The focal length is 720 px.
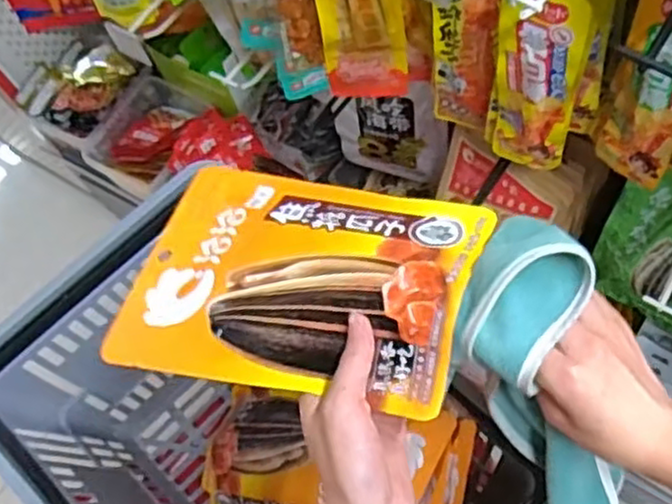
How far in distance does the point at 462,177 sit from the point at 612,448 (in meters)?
0.549

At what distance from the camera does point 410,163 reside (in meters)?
1.052

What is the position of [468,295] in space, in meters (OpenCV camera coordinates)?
(0.073, 0.024, 0.390)

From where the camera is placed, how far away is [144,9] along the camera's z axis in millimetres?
941

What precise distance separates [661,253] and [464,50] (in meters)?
0.389

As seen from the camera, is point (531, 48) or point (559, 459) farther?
point (531, 48)

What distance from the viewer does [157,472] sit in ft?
2.509

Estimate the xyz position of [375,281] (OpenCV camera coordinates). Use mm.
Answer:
(24, 17, 416)

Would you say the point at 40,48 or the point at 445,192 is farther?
the point at 40,48

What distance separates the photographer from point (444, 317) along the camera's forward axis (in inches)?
15.26

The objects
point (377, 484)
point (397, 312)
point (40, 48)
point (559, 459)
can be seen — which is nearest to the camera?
point (377, 484)

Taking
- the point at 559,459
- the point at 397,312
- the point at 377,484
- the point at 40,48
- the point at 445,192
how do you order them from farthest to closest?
the point at 40,48 > the point at 445,192 > the point at 559,459 > the point at 397,312 > the point at 377,484

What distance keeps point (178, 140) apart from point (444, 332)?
102.3 centimetres

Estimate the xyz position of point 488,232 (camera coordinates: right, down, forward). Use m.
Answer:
(0.094, -0.012, 0.432)

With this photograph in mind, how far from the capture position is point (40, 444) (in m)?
0.636

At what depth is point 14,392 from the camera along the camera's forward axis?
66.5 centimetres

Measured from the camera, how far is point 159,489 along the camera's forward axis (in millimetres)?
741

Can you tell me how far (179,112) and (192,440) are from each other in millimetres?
813

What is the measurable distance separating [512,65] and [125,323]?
0.362m

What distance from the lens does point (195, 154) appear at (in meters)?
1.296

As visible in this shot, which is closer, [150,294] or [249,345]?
[249,345]

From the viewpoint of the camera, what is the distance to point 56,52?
4.831 feet

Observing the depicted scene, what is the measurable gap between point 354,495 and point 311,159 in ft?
3.210
